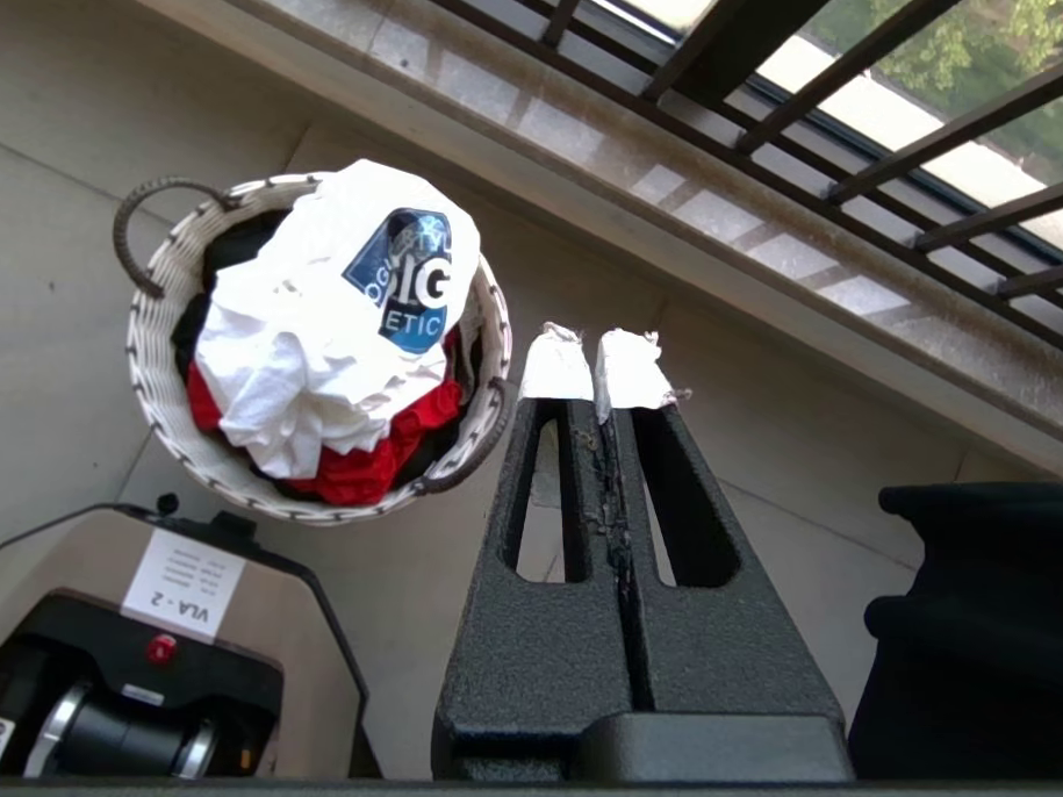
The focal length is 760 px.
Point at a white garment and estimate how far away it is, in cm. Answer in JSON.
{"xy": [334, 313], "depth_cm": 67.4}
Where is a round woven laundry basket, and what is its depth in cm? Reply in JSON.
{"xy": [169, 281], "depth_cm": 80.0}
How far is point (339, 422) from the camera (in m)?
0.722
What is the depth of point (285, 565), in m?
0.886
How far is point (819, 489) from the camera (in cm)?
131.9
